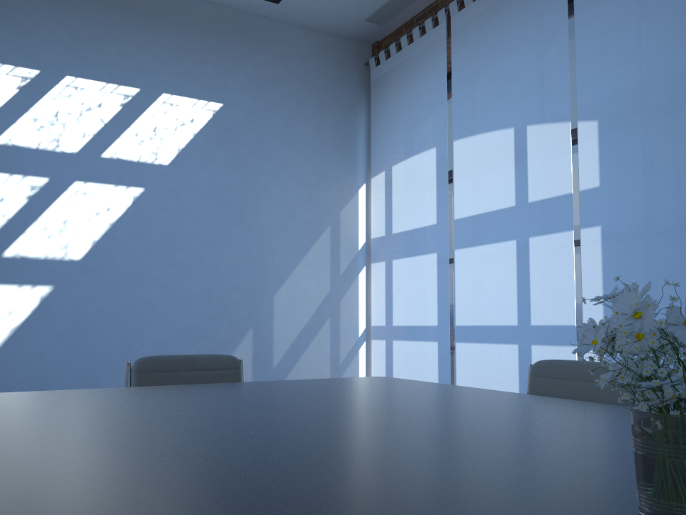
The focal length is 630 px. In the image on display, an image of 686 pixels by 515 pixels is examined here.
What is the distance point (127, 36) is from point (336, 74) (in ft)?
6.67

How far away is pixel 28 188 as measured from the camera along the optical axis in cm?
491

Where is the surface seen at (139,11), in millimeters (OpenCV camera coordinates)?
(-1746, -2109, 5479)

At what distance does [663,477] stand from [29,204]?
16.6ft

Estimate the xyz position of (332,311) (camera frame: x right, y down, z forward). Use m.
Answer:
(-0.10, 0.52, 6.12)

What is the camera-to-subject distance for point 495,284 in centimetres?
473

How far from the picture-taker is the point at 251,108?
5.91 meters

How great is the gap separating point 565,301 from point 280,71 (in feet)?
11.6

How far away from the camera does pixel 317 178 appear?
618 cm

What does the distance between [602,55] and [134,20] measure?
3.78m

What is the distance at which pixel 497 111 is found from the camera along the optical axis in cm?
482

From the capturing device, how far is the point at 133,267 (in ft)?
17.2

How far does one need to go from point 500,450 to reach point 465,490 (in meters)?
0.34

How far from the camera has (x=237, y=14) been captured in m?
5.93

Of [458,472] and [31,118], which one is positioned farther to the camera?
[31,118]

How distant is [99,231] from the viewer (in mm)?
5129

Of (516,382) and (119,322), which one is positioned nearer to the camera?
(516,382)

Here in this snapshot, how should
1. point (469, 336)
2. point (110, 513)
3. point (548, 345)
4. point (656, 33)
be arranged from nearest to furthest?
point (110, 513)
point (656, 33)
point (548, 345)
point (469, 336)

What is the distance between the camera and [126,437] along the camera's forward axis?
137cm

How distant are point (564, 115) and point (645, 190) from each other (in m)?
0.85

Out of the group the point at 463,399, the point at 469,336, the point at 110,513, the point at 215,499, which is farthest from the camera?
the point at 469,336

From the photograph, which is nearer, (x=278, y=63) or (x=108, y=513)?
(x=108, y=513)

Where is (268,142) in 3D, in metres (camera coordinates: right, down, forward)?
(-0.70, -1.08, 5.96)
